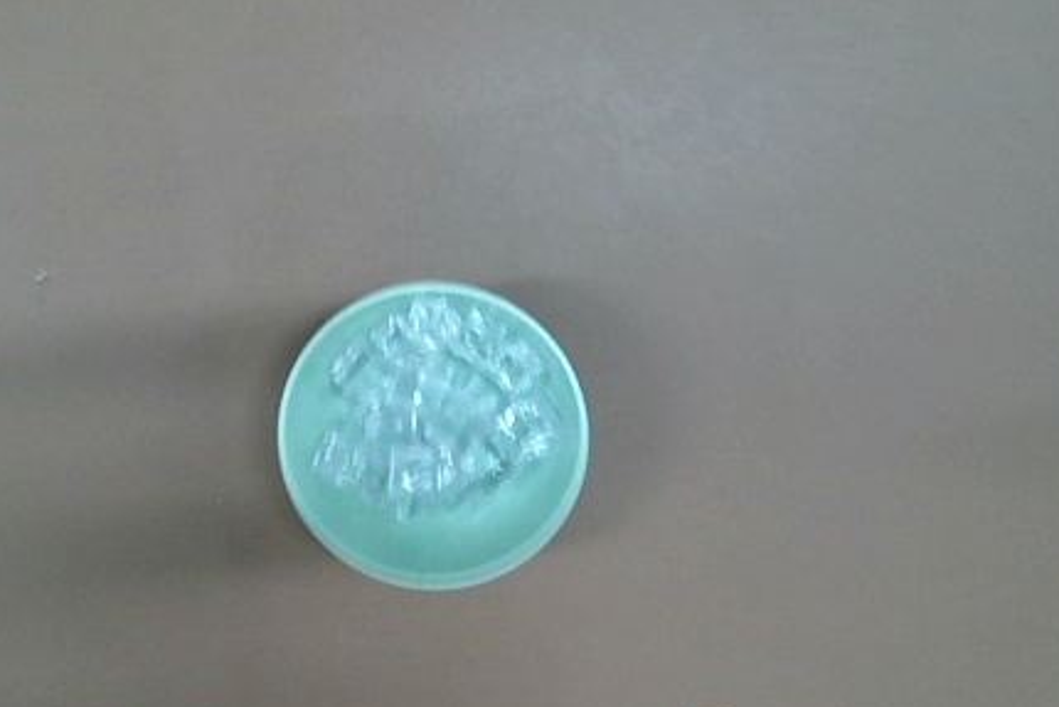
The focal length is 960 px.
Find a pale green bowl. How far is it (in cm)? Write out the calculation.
Location: (456, 548)
Opposite edges: (279, 436), (587, 436)
Apparent size = 587 - 279 = 308 px
Physical size ≈ 13.5 cm
Depth = focal length · physical size / apparent size = 960 · 13.5 / 308 = 42.1 cm
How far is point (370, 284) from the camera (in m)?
0.454
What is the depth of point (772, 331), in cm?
45.5
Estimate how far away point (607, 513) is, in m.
0.472
